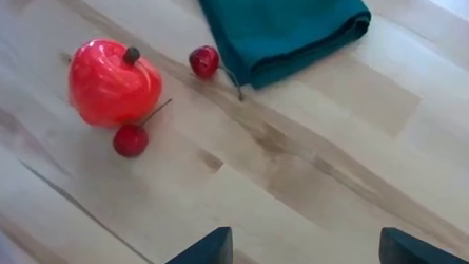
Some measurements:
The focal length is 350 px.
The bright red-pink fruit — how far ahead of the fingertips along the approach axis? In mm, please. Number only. 129
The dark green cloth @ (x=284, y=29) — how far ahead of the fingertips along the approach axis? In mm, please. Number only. 201
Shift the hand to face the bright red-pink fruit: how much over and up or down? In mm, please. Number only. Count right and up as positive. (-123, 41)
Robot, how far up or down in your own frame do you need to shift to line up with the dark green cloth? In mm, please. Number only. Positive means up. 75
